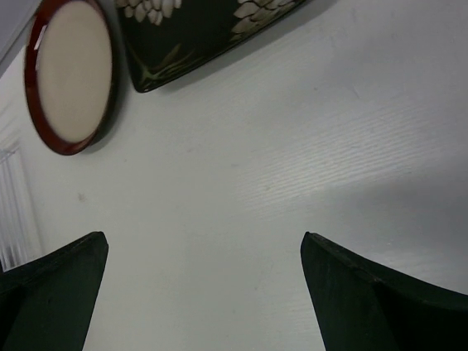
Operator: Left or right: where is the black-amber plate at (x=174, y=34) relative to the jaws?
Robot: left
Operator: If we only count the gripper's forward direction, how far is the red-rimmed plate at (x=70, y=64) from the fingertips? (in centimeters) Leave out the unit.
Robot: 32.0
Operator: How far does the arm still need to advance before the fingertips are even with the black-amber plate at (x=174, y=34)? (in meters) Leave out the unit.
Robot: 0.223
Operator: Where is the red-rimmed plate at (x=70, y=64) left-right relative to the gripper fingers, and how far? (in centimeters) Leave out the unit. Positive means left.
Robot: +17.3
